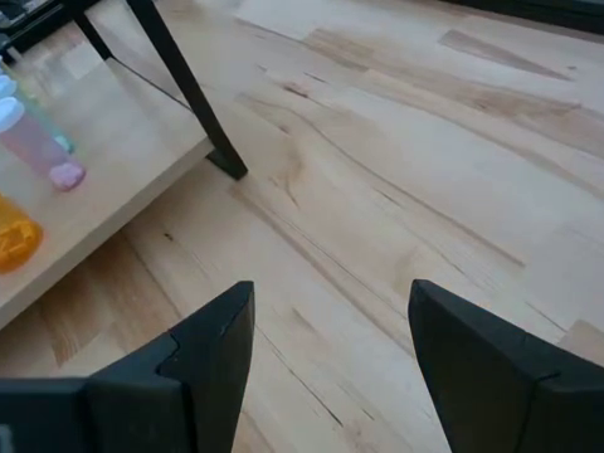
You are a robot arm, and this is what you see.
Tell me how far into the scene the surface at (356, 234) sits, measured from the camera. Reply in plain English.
Close to 24.1 centimeters.

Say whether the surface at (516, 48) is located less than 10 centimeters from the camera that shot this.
Nope

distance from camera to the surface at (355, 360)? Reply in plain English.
The depth is 20.0 centimeters.

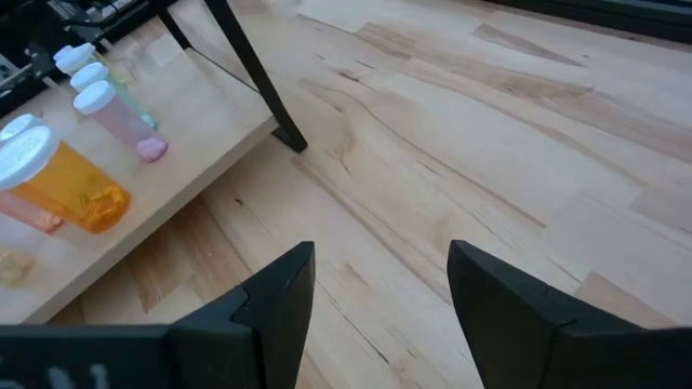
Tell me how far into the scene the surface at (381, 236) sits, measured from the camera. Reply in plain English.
Close to 22.9 centimeters.

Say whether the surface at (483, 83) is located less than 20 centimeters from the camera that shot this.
Nope

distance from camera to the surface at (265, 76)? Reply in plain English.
The depth is 25.0 centimeters.

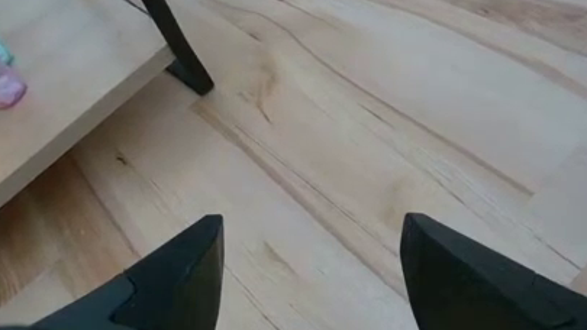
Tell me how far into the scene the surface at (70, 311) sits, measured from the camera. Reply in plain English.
Close to 6.2 centimeters.

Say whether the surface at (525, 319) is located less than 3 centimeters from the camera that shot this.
Nope

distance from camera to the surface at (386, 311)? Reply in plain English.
The depth is 19.6 centimeters.

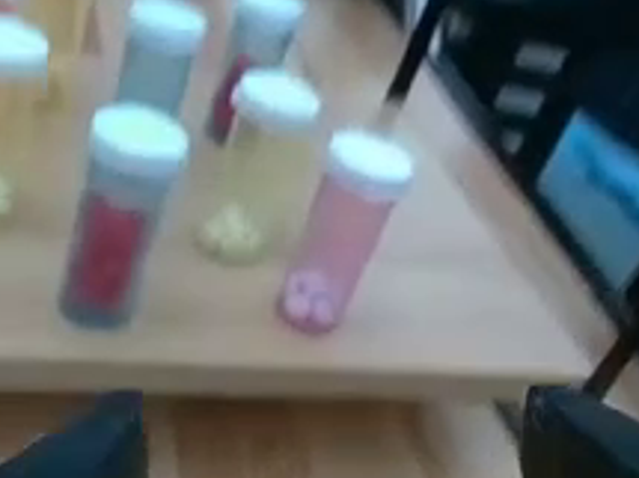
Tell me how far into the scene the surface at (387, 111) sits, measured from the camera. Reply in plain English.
Close to 51.2 centimeters.

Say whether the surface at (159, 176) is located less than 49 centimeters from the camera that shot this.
Yep

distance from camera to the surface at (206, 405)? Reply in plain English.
The depth is 32.5 centimeters.

